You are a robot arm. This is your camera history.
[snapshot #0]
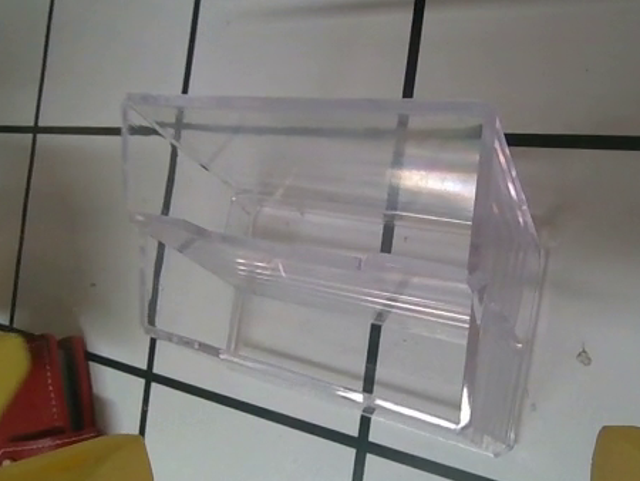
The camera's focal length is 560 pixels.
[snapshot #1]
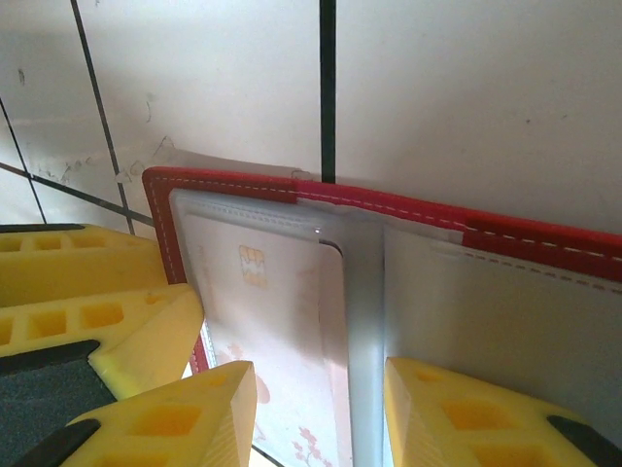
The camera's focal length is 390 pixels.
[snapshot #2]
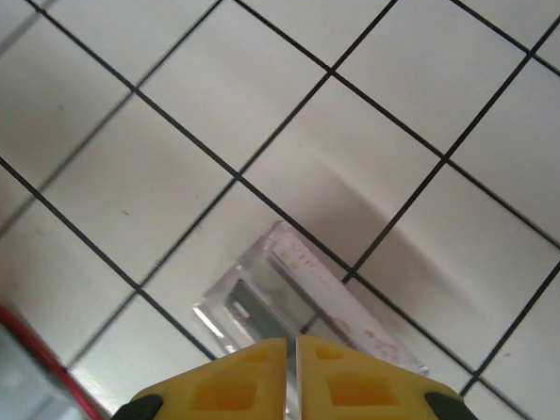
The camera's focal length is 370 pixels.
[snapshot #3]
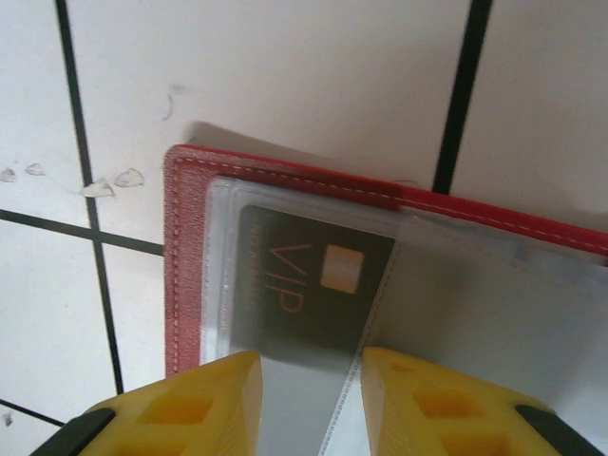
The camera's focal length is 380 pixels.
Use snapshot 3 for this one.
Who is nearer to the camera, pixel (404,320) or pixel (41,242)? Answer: pixel (404,320)
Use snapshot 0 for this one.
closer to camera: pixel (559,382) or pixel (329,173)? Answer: pixel (559,382)
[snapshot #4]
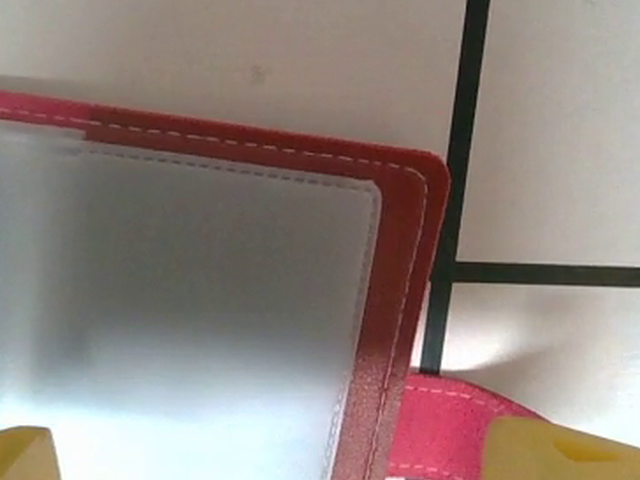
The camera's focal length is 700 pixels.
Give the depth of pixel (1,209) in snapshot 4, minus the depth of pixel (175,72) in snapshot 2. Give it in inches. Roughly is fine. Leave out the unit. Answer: -6
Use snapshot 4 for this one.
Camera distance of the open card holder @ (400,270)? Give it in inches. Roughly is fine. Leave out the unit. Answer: 5
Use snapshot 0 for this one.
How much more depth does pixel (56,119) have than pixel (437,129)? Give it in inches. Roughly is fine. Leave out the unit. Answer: 4
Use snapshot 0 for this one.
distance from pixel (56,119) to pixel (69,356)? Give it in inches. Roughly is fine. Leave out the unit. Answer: 4
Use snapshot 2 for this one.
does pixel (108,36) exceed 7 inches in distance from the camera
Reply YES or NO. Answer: YES
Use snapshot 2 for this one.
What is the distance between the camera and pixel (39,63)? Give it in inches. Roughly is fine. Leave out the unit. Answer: 11
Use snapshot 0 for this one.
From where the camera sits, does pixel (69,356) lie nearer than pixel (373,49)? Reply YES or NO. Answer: NO
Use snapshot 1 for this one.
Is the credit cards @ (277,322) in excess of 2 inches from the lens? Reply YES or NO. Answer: YES
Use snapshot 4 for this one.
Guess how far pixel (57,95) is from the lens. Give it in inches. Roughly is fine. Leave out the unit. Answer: 4
